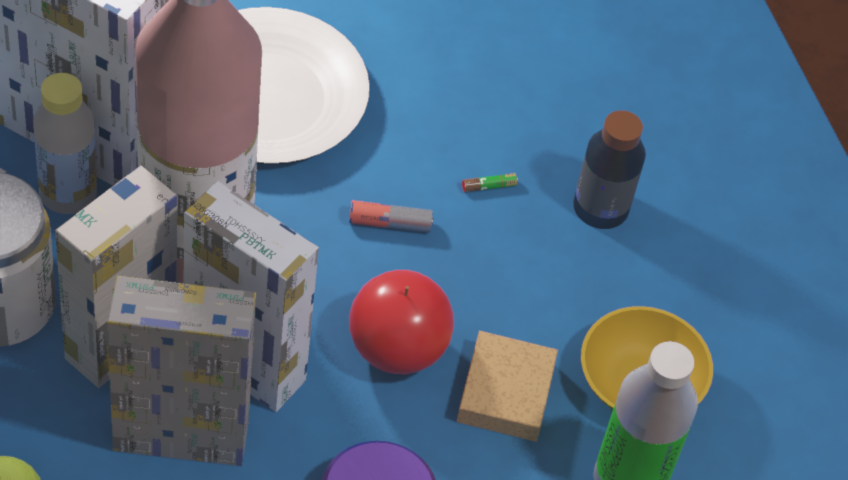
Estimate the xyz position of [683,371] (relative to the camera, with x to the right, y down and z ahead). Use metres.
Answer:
(0.176, 0.089, 1.444)

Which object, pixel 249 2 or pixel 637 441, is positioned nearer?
pixel 637 441

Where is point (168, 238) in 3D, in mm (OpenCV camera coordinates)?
(-183, -1, 1518)

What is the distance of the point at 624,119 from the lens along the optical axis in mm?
1645

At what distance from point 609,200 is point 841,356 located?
0.219 meters

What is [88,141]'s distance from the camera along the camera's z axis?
161.4 centimetres

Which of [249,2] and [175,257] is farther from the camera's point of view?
[249,2]

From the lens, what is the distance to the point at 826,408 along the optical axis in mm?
1634

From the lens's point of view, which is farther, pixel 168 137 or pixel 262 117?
pixel 262 117

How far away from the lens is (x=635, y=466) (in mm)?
1514

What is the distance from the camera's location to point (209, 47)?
1437 mm

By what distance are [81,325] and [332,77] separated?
352 mm

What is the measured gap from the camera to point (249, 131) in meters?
1.516

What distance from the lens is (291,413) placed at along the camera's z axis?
1.585m

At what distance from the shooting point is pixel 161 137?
149.8cm

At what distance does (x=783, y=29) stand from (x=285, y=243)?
1400mm

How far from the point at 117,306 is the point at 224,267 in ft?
0.314
